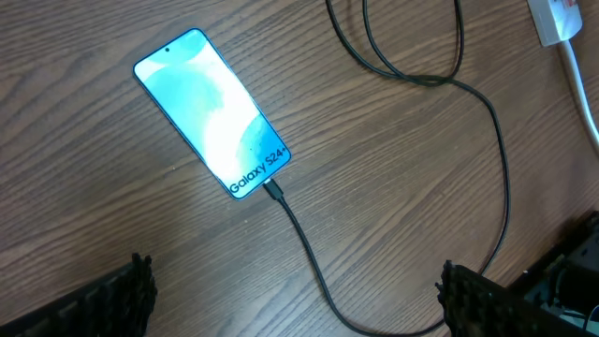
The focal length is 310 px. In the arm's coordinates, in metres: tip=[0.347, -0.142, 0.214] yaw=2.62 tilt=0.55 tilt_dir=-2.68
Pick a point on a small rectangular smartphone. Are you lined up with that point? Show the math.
Small rectangular smartphone: at (185, 76)
Spot straight below the gripper: (227, 199)
Gap right in the image ≈ -0.040 m
Gap up in the image ≈ 0.116 m
Image right, in the arm's axes = (cos(yaw), sin(yaw)) = (cos(2.62), sin(2.62)) = (-0.867, 0.498)
Image up, in the arm's axes = (-sin(yaw), cos(yaw)) = (-0.498, -0.867)
Move = gap right · image right + gap up · image up = -0.040 · (-0.867, 0.498) + 0.116 · (-0.498, -0.867) = (-0.023, -0.120) m
Goal = tip + move = (0.347, -0.142) + (-0.023, -0.120) = (0.324, -0.262) m
Length of the move = √((-0.023)² + (-0.120)²) = 0.122 m
Lined up (within 0.02 m)? 0.122 ≥ 0.02, so no
